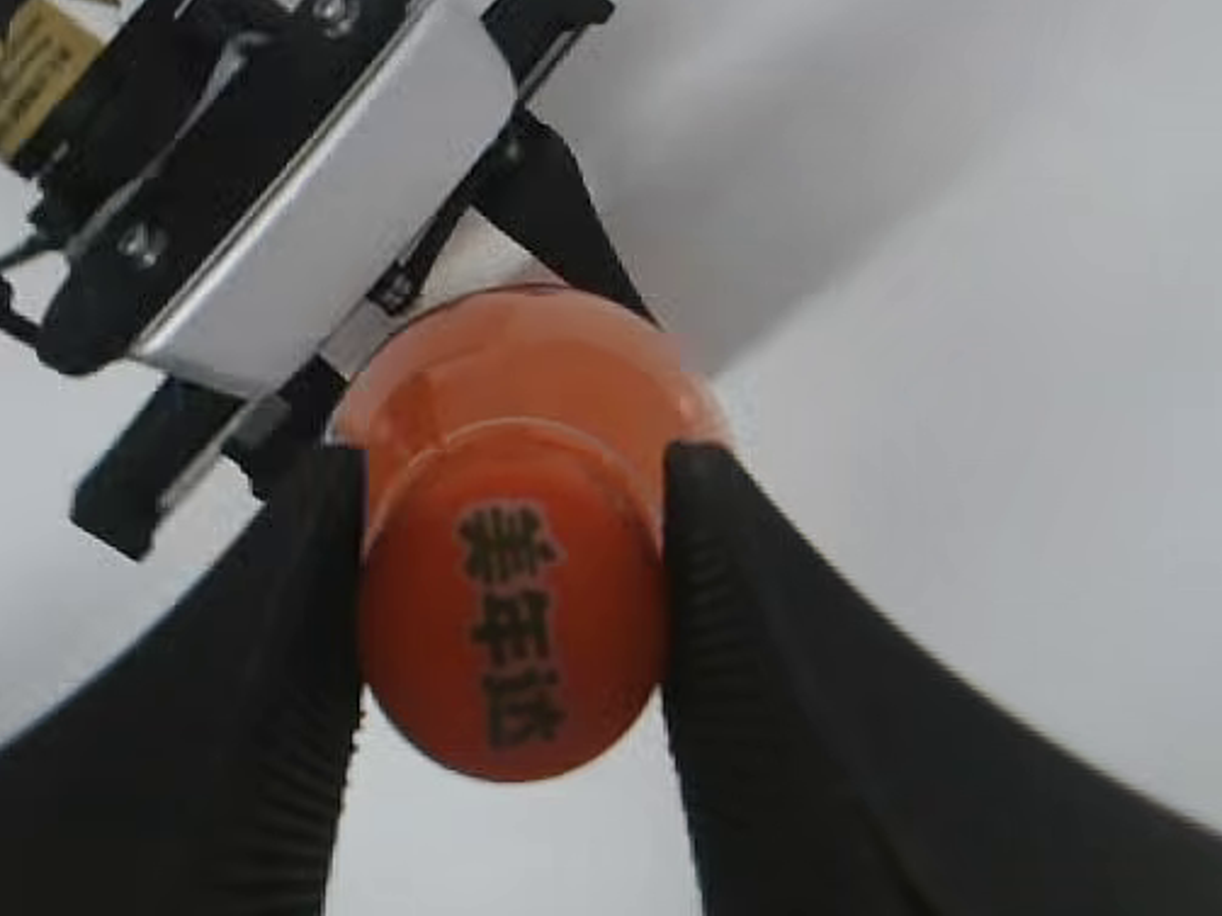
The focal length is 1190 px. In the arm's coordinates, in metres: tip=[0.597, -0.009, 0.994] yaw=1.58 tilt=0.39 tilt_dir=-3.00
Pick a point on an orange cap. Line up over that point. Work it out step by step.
Orange cap: pixel (513, 538)
Spot straight below the gripper: (518, 538)
Offset right in the picture ≈ -0.001 m
Offset up in the picture ≈ 0.003 m
Picture right, in the arm's axes = (cos(yaw), sin(yaw)) = (cos(1.58), sin(1.58)) = (-0.009, 1.000)
Picture up, in the arm's axes = (-sin(yaw), cos(yaw)) = (-1.000, -0.009)
Move = offset right × picture right + offset up × picture up = -0.001 × (-0.009, 1.000) + 0.003 × (-1.000, -0.009) = (-0.003, -0.001) m
Target = tip + move = (0.597, -0.009) + (-0.003, -0.001) = (0.594, -0.010) m
Distance to move = √((-0.003)² + (-0.001)²) = 0.003 m
Lined up already (within 0.02 m)? 0.003 < 0.02, so yes
